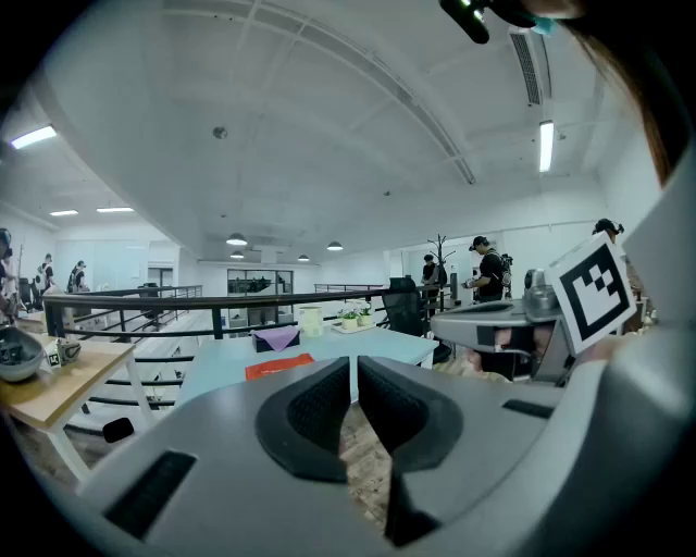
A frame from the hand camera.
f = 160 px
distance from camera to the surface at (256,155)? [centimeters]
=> About 239 cm
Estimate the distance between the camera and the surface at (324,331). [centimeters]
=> About 115 cm
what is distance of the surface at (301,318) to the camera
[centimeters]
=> About 103 cm
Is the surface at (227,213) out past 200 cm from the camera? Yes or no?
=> Yes
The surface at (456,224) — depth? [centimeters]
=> About 356 cm
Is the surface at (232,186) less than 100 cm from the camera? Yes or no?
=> No
